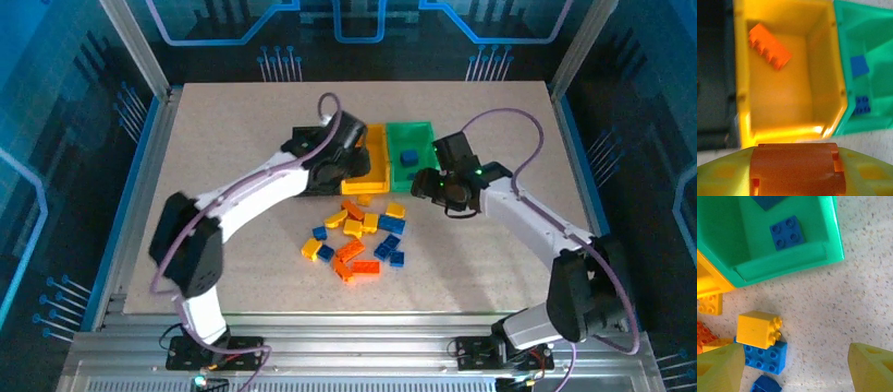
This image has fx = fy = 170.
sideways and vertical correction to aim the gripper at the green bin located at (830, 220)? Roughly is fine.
Aligning the claw with the green bin located at (830, 220) in the gripper frame takes 3 centimeters to the right and 6 centimeters up.
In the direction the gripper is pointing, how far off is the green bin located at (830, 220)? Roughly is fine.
Along the gripper's pointing direction, the green bin located at (830, 220) lies ahead of the fingertips by 7 centimeters.
